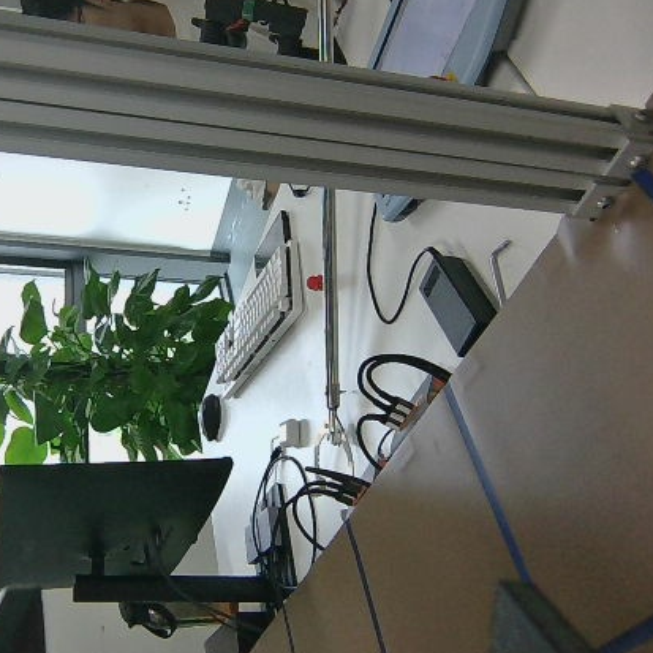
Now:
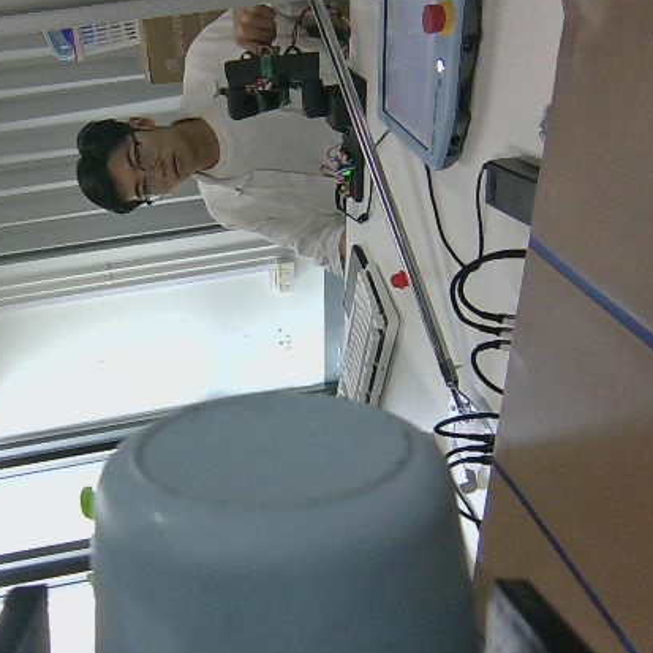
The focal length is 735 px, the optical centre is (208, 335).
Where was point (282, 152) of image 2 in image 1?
hidden
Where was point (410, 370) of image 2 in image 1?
[297, 357]
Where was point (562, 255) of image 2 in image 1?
[468, 421]
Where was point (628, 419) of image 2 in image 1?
[469, 587]
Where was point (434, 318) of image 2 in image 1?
[335, 336]
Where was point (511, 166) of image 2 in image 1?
[454, 278]
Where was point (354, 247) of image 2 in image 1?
[283, 213]
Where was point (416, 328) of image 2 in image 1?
[316, 329]
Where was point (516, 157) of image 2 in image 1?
[461, 260]
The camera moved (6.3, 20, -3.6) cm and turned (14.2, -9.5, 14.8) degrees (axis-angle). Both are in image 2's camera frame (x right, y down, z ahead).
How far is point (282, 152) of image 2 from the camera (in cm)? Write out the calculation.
In image 1: hidden, so can't triangulate
Depth: about 156.2 cm
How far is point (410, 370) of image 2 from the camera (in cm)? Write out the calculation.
In image 1: (297, 357)
Lens distortion: small
Without the rotation = (297, 357) rotated by (-14.2, 9.5, -14.8) degrees = (457, 505)
Shift in y = 505 - 370 = 135 px
Pixels from centre = 505 - 335 = 170 px
Depth = (focal length * move down - pixels from centre * move ahead) / shift = (735 * 20 - 170 * (-3.6)) / 135 = (14700 - (-612)) / 135 = 15312 / 135 = 113.4 cm
